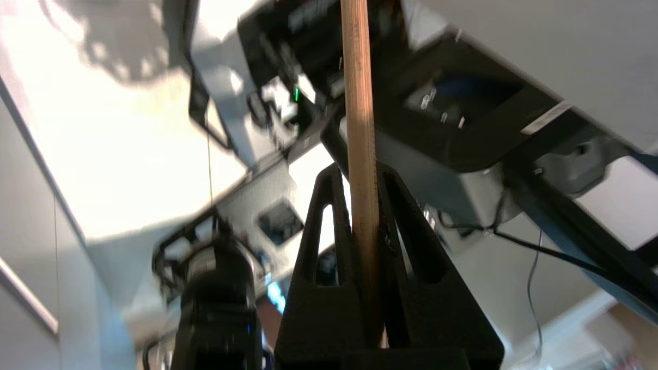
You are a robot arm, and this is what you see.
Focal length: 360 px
[request] Which of these two is further from the camera: pixel [71, 117], pixel [227, 238]?
[reply] pixel [71, 117]
[request] Depth to pixel [160, 98], please. Measure in mm.
[reply] 847
[request] Pixel [424, 125] is how far from pixel [421, 143]? Measure in mm.
[reply] 26
[request] Pixel [421, 143] is how far from the camera? Measure in mm.
[reply] 316
